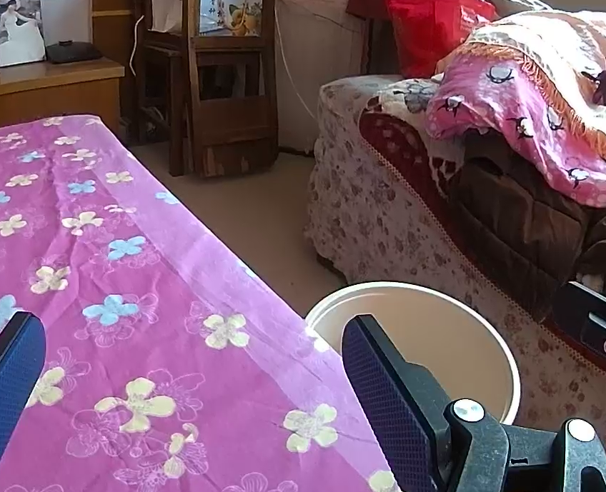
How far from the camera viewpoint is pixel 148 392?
0.888 feet

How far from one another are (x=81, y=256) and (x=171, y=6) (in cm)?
131.5

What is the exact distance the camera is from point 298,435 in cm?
26.5

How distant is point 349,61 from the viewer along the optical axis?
5.457 feet

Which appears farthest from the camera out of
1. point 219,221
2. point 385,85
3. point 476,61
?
point 219,221

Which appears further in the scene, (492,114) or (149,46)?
(149,46)

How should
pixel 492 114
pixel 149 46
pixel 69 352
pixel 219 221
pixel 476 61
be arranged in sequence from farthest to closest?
pixel 149 46 > pixel 219 221 > pixel 476 61 > pixel 492 114 > pixel 69 352

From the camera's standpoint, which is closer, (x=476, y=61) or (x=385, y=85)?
(x=476, y=61)

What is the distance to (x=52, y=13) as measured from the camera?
131.8 centimetres

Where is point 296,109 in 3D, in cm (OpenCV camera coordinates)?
(-1.2, -54.4, 171.7)

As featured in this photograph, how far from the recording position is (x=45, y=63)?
131.2 centimetres

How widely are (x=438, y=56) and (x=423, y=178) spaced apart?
15.34 inches

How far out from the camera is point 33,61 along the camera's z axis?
131.5 centimetres

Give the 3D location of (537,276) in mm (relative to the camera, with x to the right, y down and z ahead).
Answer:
(377, 54, 628)

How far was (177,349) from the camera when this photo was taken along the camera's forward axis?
0.308 m

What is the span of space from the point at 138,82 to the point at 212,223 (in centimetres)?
77.6

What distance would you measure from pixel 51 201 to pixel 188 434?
0.345 m

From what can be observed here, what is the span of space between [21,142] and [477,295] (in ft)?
2.738

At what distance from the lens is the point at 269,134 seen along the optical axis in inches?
63.79

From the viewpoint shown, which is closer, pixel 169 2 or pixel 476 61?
pixel 476 61

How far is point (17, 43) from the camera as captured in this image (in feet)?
4.091

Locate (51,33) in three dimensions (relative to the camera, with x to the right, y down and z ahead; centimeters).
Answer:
(-93.9, -83.3, 135.7)

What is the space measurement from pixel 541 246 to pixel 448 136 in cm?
25.0
